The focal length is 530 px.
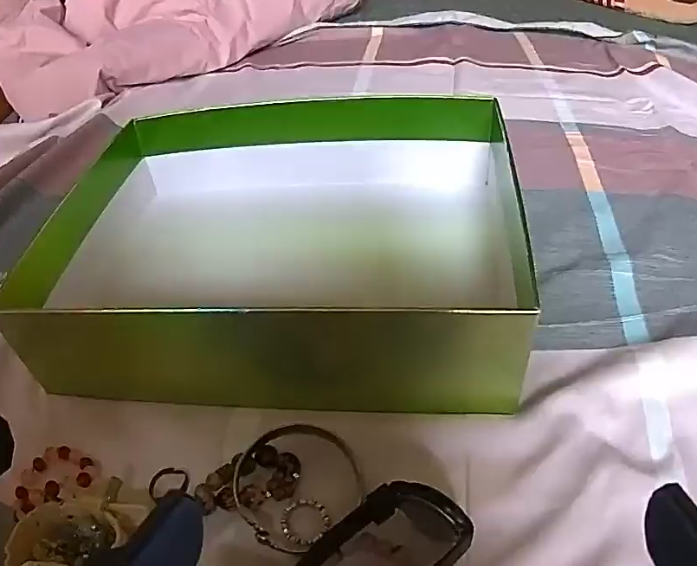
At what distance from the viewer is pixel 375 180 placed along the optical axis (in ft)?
1.280

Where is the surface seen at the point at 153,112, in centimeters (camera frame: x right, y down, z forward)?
(-22.8, -19.9, 56.8)

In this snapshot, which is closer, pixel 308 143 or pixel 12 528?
pixel 12 528

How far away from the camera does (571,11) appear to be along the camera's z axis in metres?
0.776

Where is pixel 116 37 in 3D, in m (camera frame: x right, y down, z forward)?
(-0.286, -0.298, 0.553)

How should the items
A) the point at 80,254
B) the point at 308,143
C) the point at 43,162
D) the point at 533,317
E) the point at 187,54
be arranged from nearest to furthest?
the point at 533,317 < the point at 80,254 < the point at 308,143 < the point at 43,162 < the point at 187,54

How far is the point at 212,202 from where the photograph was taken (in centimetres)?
40.5

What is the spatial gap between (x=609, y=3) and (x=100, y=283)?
948 millimetres

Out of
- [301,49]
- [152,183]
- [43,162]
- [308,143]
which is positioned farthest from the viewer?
[301,49]

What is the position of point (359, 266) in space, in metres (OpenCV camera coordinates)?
(0.007, -0.010, 0.333)

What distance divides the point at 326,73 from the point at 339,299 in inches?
14.96

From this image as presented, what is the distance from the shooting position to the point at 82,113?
20.97 inches

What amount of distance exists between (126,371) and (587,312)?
0.254 metres

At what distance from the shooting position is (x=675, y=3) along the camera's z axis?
74.1 cm

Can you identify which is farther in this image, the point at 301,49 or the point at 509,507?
the point at 301,49

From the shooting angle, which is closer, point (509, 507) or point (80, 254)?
point (509, 507)

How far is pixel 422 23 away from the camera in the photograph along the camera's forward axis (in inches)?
27.25

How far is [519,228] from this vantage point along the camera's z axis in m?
0.244

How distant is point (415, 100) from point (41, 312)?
263 millimetres

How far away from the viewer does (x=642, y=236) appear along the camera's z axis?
1.078ft

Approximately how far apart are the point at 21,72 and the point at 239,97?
28.8cm

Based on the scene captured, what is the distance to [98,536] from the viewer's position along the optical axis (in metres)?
0.204

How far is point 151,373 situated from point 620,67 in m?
0.610
